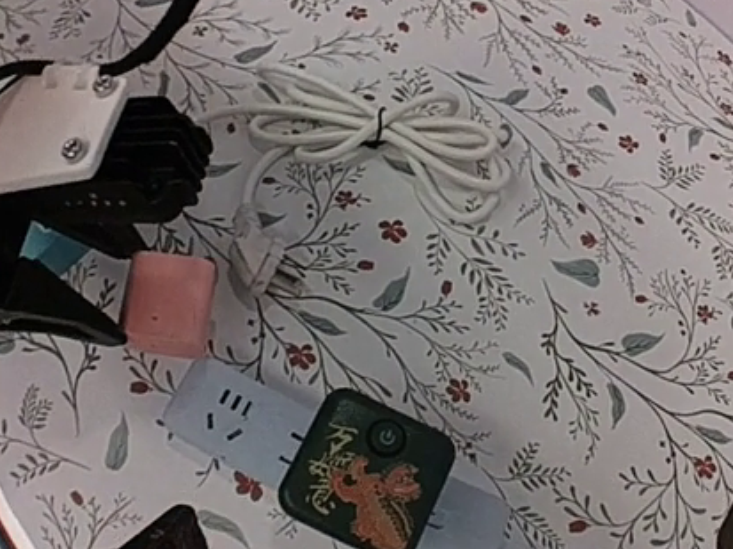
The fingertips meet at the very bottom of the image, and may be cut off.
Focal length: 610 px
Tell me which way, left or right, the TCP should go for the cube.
Left, I think.

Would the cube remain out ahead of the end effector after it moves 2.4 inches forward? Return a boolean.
true

